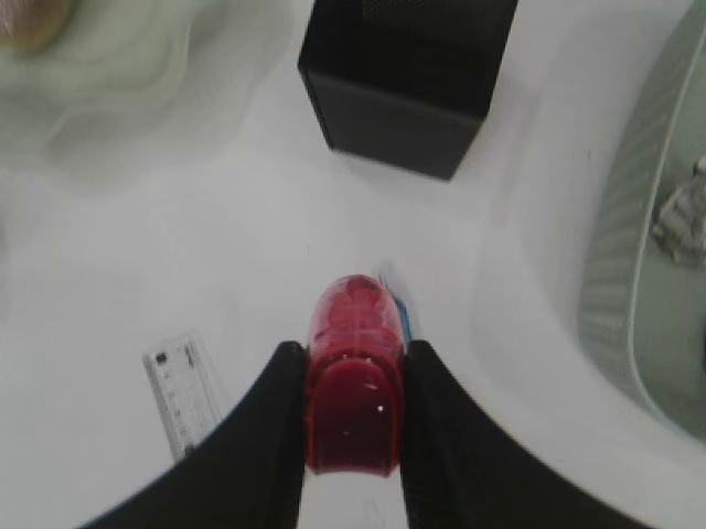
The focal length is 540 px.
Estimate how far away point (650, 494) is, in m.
0.28
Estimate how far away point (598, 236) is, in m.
0.28
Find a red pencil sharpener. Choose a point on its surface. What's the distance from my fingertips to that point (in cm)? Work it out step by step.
Where the fingertips would meet: at (349, 356), depth ~ 12.1 cm
Red pencil sharpener: at (353, 386), depth ~ 10.2 cm
Ahead = object depth - fingertip depth = 10.2 - 12.1 = -1.9 cm
Right of the fingertips ~ 0.1 cm
Down from the fingertips ~ 0.1 cm
Distance = sqrt(ahead**2 + right**2 + down**2) = sqrt((-1.9)**2 + 0.1**2 + 0.1**2) = 1.9 cm
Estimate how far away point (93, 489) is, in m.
0.30
